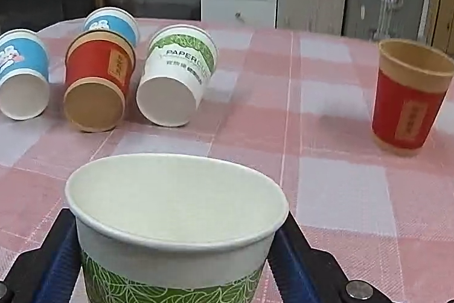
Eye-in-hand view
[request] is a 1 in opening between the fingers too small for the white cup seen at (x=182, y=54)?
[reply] yes
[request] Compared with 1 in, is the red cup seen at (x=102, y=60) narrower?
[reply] no
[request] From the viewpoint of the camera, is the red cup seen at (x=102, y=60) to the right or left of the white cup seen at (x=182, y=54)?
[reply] left
